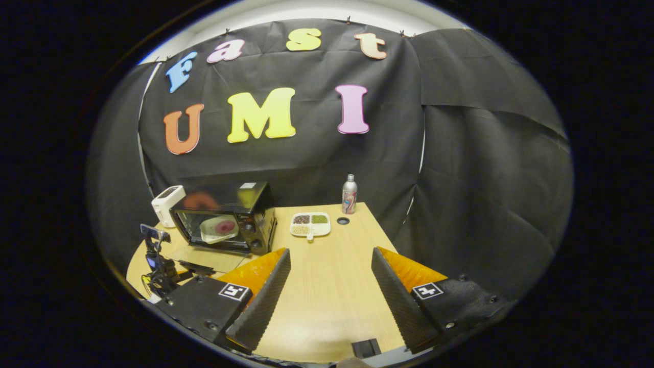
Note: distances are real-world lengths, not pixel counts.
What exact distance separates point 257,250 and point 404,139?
91.7 centimetres

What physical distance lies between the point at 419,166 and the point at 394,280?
38.45 inches

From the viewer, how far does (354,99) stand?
701 mm

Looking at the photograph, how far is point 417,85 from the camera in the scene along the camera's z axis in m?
0.68

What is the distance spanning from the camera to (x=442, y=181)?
71.0 cm

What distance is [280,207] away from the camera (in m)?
0.79

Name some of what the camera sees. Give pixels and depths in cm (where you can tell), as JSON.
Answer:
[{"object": "metal bottle", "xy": [349, 194], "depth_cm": 67.9}, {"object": "oven", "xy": [225, 214]}, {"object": "divided snack tray", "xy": [310, 224], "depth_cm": 62.5}]

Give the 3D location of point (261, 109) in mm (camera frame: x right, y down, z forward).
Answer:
(-329, -439, 665)

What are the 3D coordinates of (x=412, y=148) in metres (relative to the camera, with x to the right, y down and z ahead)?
(0.486, -0.260, 0.833)

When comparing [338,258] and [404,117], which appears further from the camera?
[404,117]

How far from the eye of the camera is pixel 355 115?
73.3 centimetres

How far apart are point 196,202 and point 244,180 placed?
364 millimetres

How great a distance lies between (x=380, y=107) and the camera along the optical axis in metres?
0.73

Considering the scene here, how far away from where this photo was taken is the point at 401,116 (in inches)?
29.81

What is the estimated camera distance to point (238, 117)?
0.65 meters

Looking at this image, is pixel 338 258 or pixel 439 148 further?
pixel 439 148

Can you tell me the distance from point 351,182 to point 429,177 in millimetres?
499

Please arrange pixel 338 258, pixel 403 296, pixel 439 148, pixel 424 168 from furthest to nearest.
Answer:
1. pixel 424 168
2. pixel 439 148
3. pixel 338 258
4. pixel 403 296
